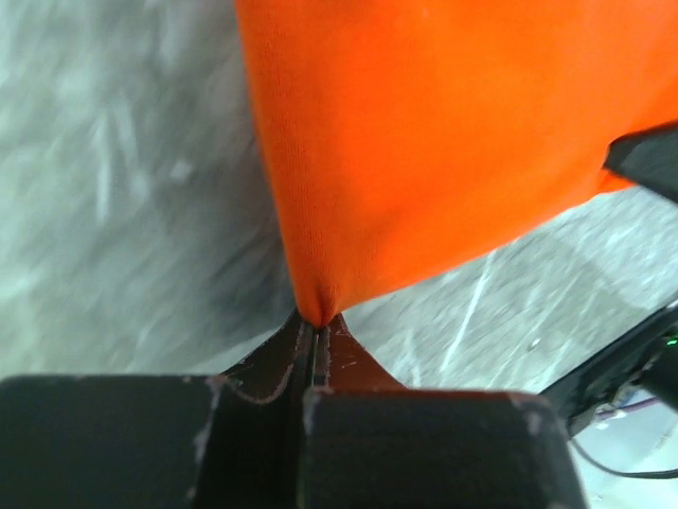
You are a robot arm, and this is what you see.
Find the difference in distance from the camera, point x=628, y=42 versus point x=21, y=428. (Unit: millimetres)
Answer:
129 millimetres
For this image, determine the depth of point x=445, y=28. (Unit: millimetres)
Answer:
119 millimetres
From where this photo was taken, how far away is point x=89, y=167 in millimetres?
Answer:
96 millimetres
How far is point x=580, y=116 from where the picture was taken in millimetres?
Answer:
168 millimetres
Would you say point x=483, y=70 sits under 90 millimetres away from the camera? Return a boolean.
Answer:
False
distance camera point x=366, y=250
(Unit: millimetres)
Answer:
147 millimetres
